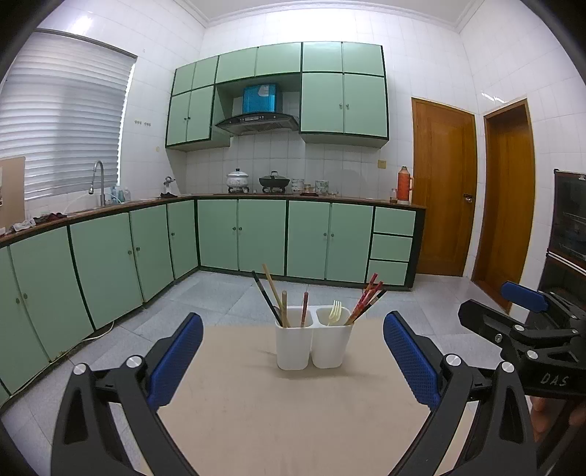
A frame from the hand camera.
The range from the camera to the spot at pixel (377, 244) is 1814 mm.
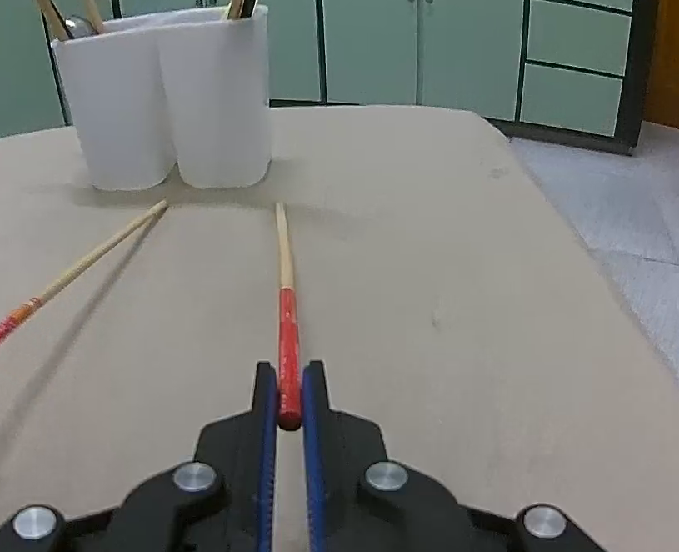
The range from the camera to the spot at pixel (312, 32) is 1725 mm.
